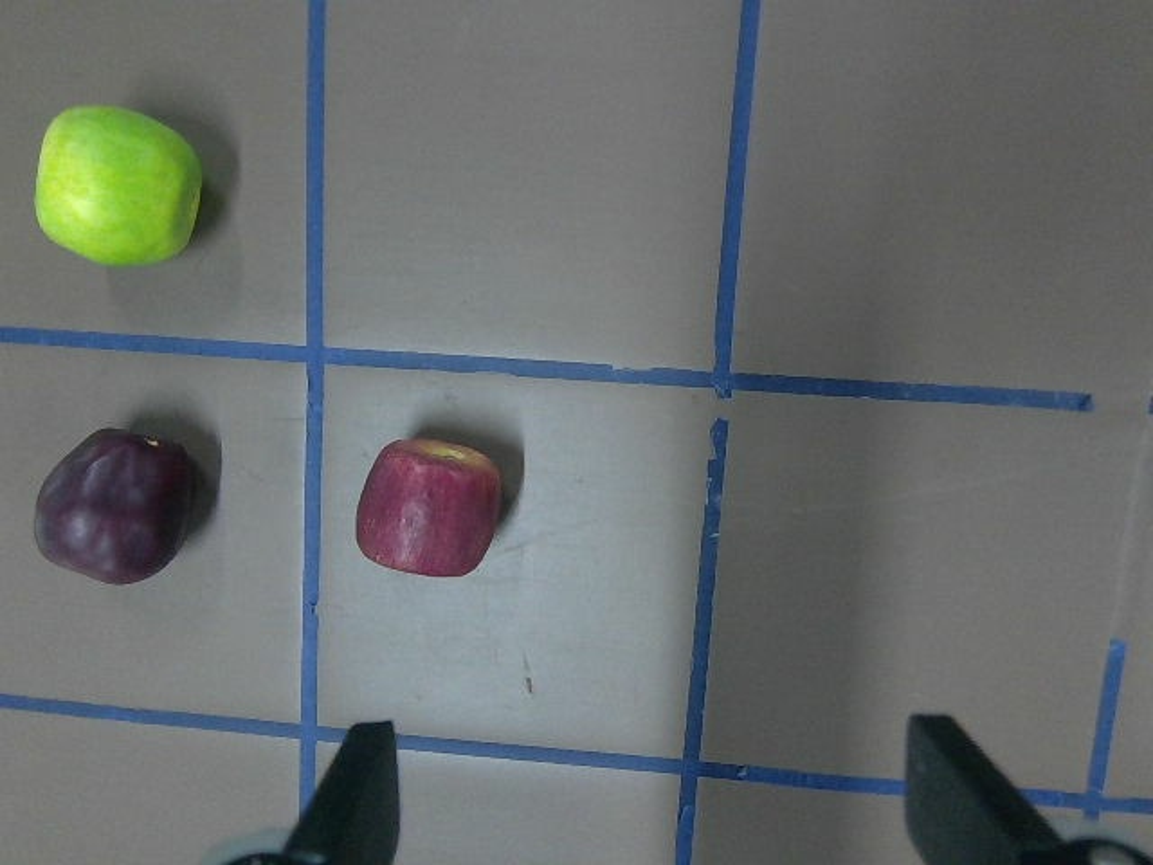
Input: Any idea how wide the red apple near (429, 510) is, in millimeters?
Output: Something like 74 millimeters.
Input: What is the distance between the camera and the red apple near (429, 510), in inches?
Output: Roughly 17.0 inches.
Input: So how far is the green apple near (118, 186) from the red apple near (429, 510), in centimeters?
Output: They're about 22.6 centimeters apart.
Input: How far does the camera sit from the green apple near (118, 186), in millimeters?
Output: Somewhere near 419 millimeters.
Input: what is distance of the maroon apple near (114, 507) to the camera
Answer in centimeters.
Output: Its depth is about 45.3 centimeters.
